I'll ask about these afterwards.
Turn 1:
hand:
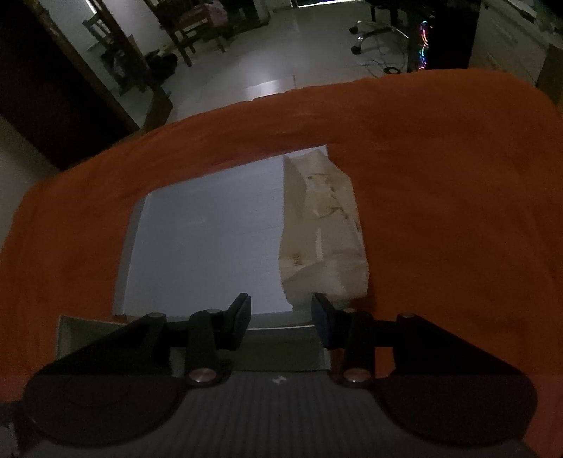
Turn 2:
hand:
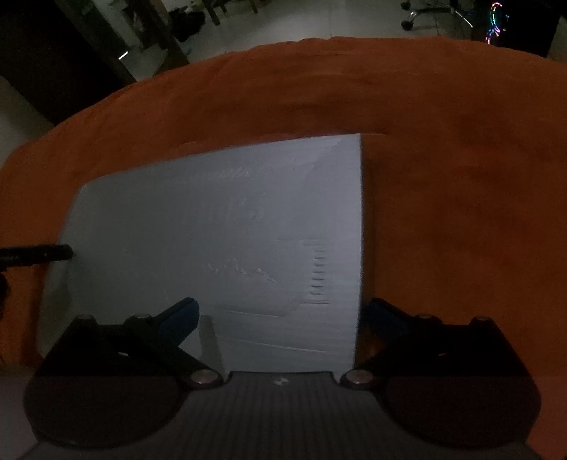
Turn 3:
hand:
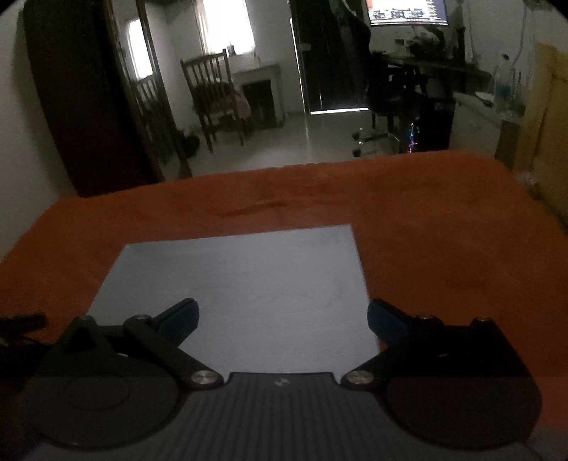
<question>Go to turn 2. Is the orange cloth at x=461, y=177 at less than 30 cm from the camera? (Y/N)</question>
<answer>Y</answer>
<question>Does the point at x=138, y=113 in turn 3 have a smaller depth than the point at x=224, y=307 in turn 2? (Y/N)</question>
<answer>N</answer>
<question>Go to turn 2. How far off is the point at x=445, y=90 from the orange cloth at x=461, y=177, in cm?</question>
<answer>11.1 cm</answer>
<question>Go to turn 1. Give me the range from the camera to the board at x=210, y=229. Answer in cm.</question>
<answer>38.4 cm</answer>
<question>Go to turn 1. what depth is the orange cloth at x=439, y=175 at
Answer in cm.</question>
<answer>33.1 cm</answer>
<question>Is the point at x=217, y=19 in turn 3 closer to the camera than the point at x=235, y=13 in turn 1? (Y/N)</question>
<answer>N</answer>
